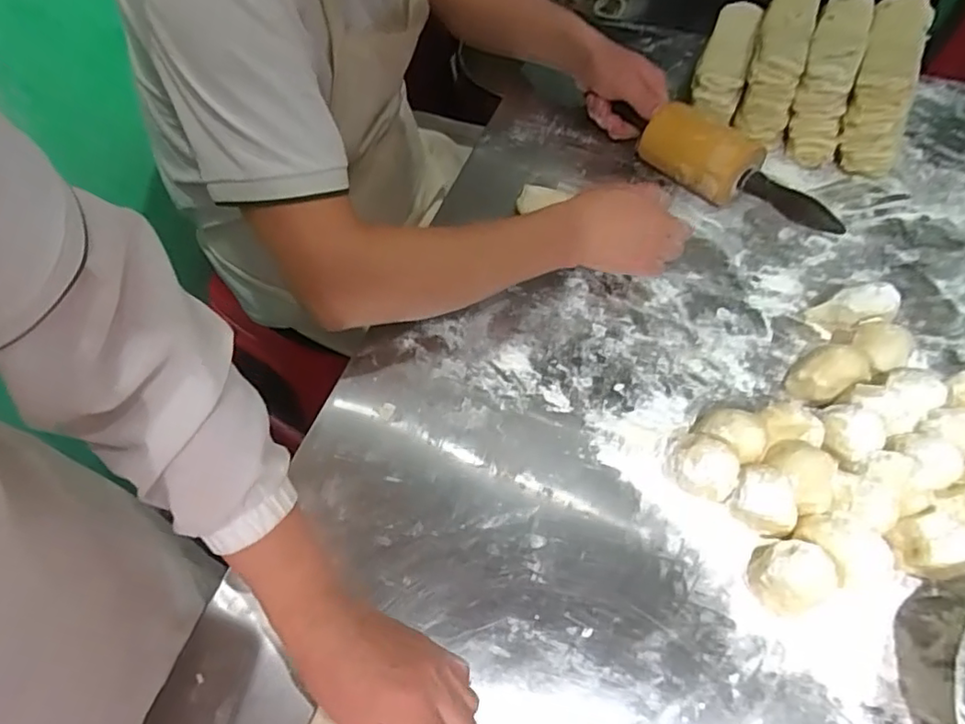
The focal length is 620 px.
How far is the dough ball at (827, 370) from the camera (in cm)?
57.3
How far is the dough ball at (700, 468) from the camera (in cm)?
53.8
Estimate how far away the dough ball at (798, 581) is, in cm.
49.2
